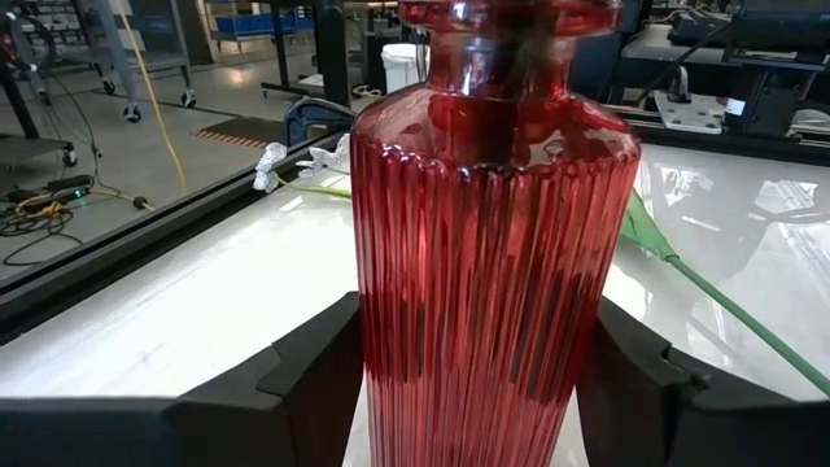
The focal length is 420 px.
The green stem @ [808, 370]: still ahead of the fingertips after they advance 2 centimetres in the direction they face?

Yep

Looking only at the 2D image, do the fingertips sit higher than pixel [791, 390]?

Yep.

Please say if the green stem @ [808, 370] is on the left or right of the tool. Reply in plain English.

To reach the green stem @ [808, 370], the hand has to go right.

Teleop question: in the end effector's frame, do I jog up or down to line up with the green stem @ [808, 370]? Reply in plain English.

In the end effector's frame, pointing straight at the green stem @ [808, 370] requires the gripper to move down.

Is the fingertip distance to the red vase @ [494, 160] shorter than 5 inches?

Yep

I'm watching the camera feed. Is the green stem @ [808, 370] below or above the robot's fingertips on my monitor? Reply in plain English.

The green stem @ [808, 370] appears below the robot's fingertips in the picture.

